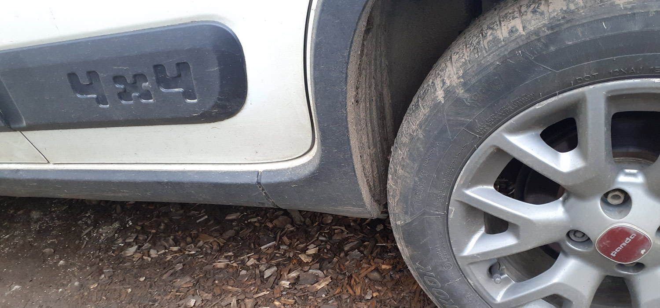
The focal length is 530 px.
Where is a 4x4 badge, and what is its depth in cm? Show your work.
Location: (137, 86)
Endpoints: (72, 88), (193, 83)
Apparent size = √((193 − 72)² + (88 − 83)²) = 121 px
Actual size ≈ 16.4 cm
Depth = focal length × actual size / apparent size = 530 × 16.4 / 121 = 71.8 cm
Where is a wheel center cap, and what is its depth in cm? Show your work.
Location: (624, 243)
Endpoints: (596, 243), (650, 244)
Apparent size = √((650 − 596)² + (244 − 243)²) = 54 px
Actual size ≈ 6.6 cm
Depth = focal length × actual size / apparent size = 530 × 6.6 / 54 = 64.8 cm
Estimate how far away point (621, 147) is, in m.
0.67
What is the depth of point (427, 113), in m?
0.66
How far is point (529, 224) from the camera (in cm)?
66.6
